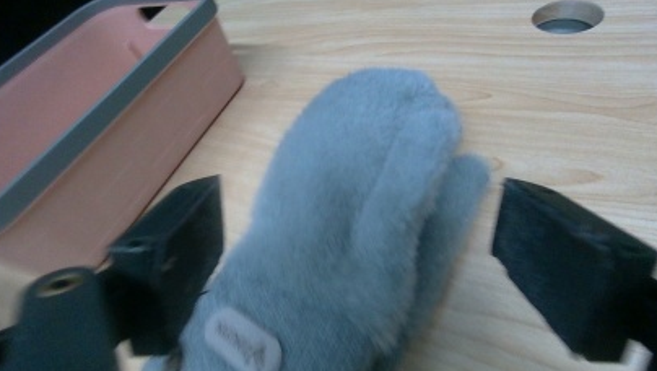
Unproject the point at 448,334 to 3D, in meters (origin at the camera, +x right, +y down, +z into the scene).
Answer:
(0.060, 0.074, 0.178)

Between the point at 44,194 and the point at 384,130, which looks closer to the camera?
the point at 384,130

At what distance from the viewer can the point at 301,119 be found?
0.685ft

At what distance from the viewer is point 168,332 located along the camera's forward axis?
6.8cm

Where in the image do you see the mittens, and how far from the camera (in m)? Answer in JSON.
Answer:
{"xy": [361, 223], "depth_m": 0.157}

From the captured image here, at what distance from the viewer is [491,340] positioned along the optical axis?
17.1 centimetres

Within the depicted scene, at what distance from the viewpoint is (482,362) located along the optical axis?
0.549 ft

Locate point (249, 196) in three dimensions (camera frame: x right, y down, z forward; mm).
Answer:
(-60, 8, 268)

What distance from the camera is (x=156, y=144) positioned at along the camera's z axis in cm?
28.0

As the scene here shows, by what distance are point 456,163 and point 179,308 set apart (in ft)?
0.587

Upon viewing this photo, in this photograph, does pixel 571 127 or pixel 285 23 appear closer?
pixel 571 127

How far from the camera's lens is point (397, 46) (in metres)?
0.332

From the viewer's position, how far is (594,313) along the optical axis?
6.5 cm

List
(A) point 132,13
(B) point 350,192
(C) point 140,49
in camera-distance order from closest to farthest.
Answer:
1. (B) point 350,192
2. (A) point 132,13
3. (C) point 140,49

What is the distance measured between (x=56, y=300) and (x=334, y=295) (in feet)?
0.333

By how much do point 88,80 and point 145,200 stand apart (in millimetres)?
209

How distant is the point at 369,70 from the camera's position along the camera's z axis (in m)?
0.220

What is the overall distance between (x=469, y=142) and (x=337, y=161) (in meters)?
0.116
